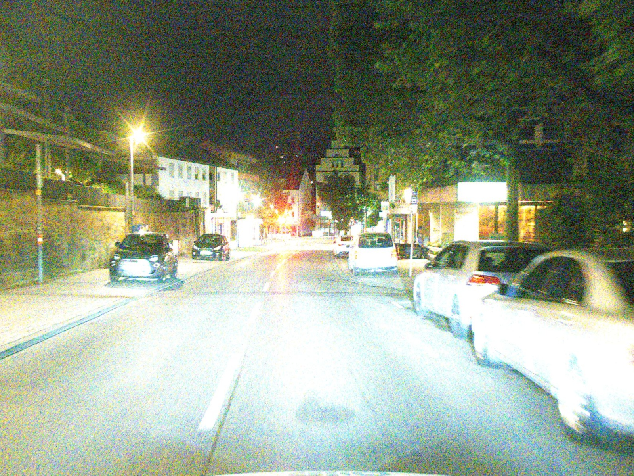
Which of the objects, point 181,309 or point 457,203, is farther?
point 457,203

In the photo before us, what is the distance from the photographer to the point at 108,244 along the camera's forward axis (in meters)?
27.8

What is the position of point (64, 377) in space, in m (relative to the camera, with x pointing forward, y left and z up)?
(7.01, 2.78, -1.47)

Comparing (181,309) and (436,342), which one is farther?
(181,309)

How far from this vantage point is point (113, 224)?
29139 millimetres

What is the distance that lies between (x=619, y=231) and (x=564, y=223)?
1868 millimetres

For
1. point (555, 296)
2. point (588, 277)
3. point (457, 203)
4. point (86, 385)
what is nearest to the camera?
point (588, 277)

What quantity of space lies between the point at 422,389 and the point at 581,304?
1.89m

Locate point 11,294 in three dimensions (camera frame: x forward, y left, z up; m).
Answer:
(15.07, 7.26, -1.28)

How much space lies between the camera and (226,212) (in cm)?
7975

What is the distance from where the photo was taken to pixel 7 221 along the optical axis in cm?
1693

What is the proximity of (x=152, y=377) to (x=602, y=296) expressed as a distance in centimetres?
456

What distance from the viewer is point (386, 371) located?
287 inches

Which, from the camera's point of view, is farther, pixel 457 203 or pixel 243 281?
pixel 457 203

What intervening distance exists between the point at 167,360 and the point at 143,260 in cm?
1217

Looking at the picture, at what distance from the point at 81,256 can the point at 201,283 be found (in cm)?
584

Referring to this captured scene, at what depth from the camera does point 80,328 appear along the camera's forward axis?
10.8 m

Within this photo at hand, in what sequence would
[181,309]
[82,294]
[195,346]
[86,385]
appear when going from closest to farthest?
[86,385] → [195,346] → [181,309] → [82,294]

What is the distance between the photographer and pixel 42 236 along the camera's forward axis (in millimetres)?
18582

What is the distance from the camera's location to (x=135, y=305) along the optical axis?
1417 cm

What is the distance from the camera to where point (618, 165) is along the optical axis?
49.9ft

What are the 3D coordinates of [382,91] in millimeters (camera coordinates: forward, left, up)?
(21085, -2171, 4608)

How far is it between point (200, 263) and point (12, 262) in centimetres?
1626
